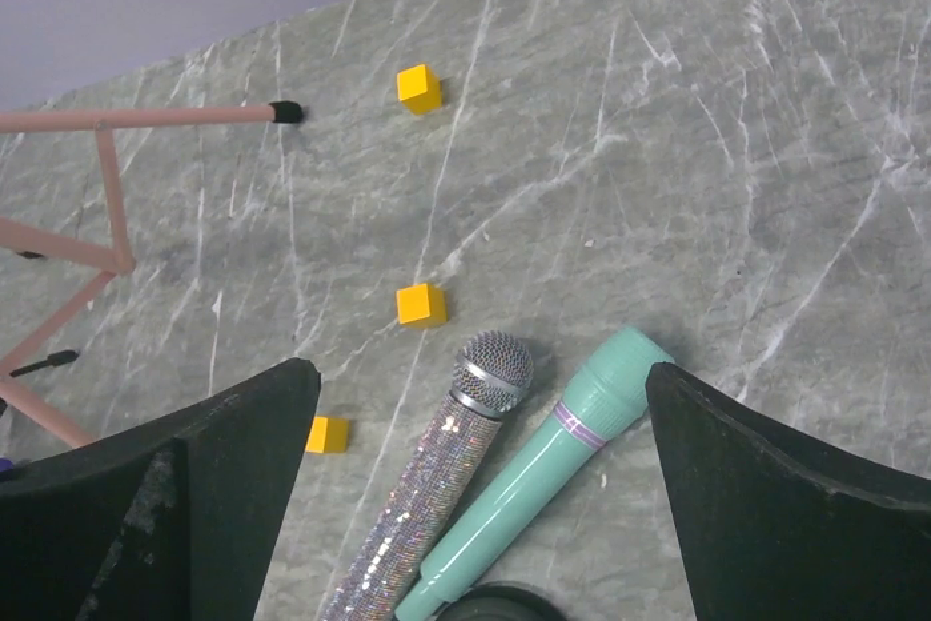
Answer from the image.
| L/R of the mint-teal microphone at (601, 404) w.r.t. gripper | Right |
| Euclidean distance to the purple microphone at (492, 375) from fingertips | 197mm |
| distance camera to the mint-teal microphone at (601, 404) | 324mm |
